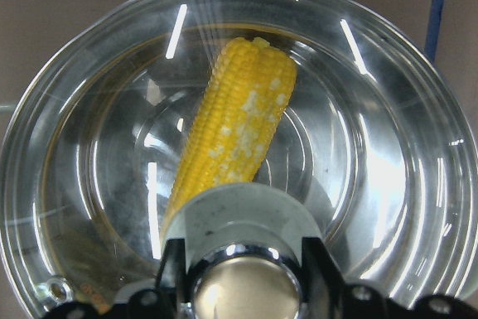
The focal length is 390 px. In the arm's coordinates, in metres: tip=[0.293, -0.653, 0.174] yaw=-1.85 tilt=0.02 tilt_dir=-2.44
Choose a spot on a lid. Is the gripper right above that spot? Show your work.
Lid: at (372, 148)
Going straight down, the gripper lands at: (242, 258)
Gap right in the image ≈ 0.094 m
Gap up in the image ≈ 0.026 m
Image right, in the arm's axes = (cos(yaw), sin(yaw)) = (cos(-1.85), sin(-1.85)) = (-0.276, -0.961)
Image up, in the arm's axes = (-sin(yaw), cos(yaw)) = (0.961, -0.276)
Move = gap right × image right + gap up × image up = 0.094 × (-0.276, -0.961) + 0.026 × (0.961, -0.276) = (-0.001, -0.098) m
Goal = tip + move = (0.293, -0.653) + (-0.001, -0.098) = (0.292, -0.751) m
Length of the move = √((-0.001)² + (-0.098)²) = 0.098 m
Lined up (within 0.02 m)? 0.098 ≥ 0.02, so no
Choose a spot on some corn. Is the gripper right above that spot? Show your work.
Corn: at (248, 91)
Going straight down, the gripper lands at: (242, 258)
Gap right in the image ≈ 0.011 m
Gap up in the image ≈ 0.066 m
Image right, in the arm's axes = (cos(yaw), sin(yaw)) = (cos(-1.85), sin(-1.85)) = (-0.276, -0.961)
Image up, in the arm's axes = (-sin(yaw), cos(yaw)) = (0.961, -0.276)
Move = gap right × image right + gap up × image up = 0.011 × (-0.276, -0.961) + 0.066 × (0.961, -0.276) = (0.060, -0.029) m
Goal = tip + move = (0.293, -0.653) + (0.060, -0.029) = (0.353, -0.682) m
Length of the move = √(0.060² + (-0.029)²) = 0.067 m
Lined up (within 0.02 m)? 0.067 ≥ 0.02, so no
